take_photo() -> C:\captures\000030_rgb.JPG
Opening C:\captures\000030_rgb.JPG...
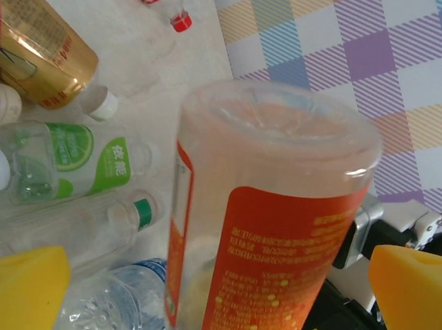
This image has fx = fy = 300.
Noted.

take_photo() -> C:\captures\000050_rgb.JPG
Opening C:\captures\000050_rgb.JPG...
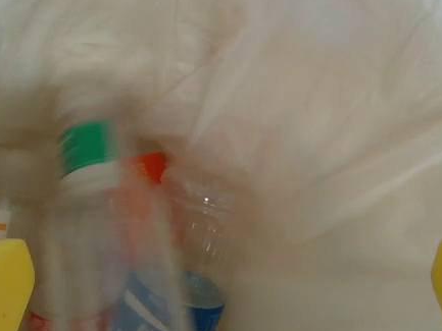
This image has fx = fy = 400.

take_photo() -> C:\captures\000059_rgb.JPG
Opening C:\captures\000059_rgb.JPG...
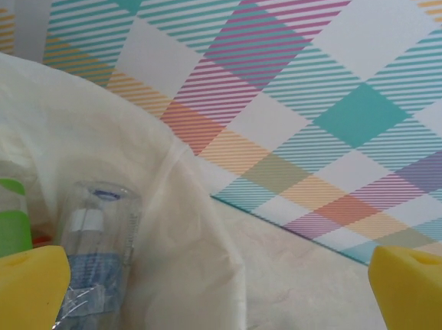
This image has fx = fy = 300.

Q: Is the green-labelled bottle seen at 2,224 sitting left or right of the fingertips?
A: left
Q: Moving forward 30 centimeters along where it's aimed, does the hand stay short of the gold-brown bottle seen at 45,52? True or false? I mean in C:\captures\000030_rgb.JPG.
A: false
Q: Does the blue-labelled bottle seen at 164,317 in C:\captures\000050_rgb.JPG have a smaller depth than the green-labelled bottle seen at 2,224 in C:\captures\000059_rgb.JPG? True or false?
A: false
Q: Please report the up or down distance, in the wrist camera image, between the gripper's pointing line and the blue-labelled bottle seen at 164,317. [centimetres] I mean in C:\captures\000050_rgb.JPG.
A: down 14.3 centimeters
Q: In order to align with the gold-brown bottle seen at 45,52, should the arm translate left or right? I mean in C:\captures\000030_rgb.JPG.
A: left
